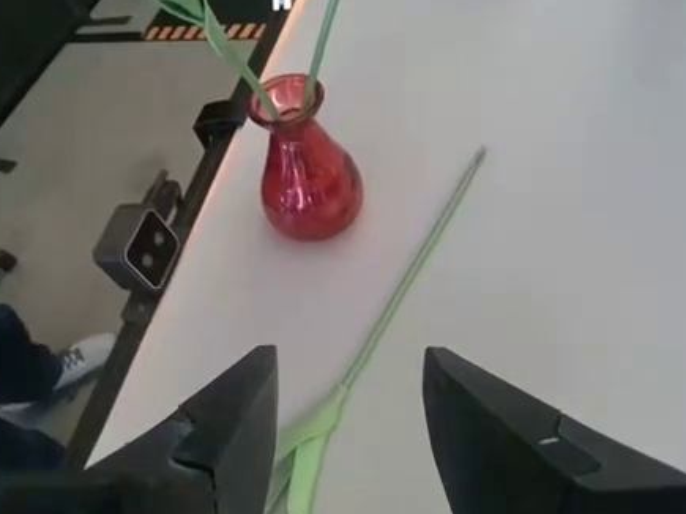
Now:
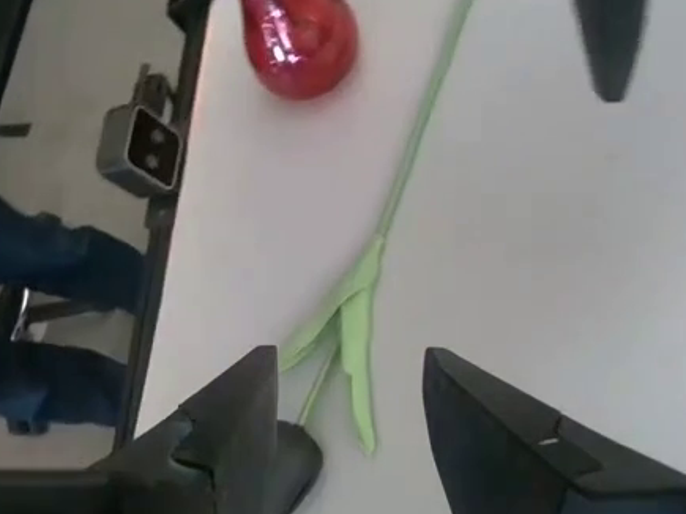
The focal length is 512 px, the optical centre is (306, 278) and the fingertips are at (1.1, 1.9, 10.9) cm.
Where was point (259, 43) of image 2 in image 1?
[274, 185]
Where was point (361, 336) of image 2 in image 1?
[309, 481]
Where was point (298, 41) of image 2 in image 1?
[309, 192]
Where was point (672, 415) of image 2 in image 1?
out of view
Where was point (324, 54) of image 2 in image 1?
[329, 207]
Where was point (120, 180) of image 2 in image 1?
[111, 270]
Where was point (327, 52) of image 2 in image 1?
[332, 206]
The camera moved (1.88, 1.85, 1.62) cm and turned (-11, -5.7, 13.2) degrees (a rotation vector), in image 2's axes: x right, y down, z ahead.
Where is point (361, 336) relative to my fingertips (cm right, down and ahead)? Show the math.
Same point in image 1: (309, 481)
Lens distortion: small
Corrected for the turn = (309, 481) rotated by (11, 5.7, -13.2) degrees = (392, 365)
Parallax in x = 392 - 361 = 31 px
Pixels from centre = 392 - 306 = 86 px
Depth = (focal length * move right - pixels from centre * move ahead) / parallax = (512 * 1.88 - 86 * 1.62) / 31 = (962.56 - 139.32) / 31 = 823.24 / 31 = 26.6 cm
Right of the camera = (x - centre x) * depth / focal length = (361 - 306) * 26.6 / 512 = 2.9 cm
Down from the camera = (y - centre y) * depth / focal length = (336 - 278) * 26.6 / 512 = 3.0 cm
Offset = (right, down, depth) - fingertips = (2.9, 3.0, 26.6) - (1.1, 1.9, 10.9) = (1.8, 1.1, 15.7) cm
Between the fingers? no
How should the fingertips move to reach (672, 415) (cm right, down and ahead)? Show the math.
Same point in image 1: out of view, so can't triangulate
Depth ~ 20.8 cm
Right of the camera ~ 15.1 cm
Down from the camera ~ 5.6 cm
Offset = (right, down, depth) - fingertips = (15.1, 5.6, 20.8) - (1.1, 1.9, 10.9) = (14.0, 3.7, 9.9) cm
Between the fingers? no
